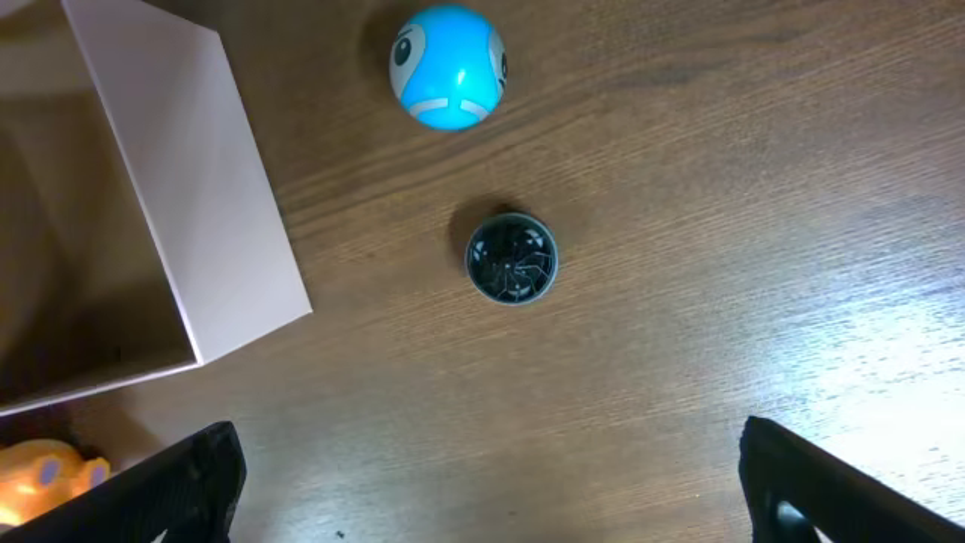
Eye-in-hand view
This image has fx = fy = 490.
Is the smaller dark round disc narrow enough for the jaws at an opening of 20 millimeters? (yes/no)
no
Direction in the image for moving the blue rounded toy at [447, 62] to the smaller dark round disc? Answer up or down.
down
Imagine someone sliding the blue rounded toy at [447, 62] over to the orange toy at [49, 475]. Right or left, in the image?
left
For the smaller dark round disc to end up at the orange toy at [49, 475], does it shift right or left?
left
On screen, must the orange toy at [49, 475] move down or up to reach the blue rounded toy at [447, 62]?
up
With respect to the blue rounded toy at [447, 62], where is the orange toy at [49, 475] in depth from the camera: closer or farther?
farther
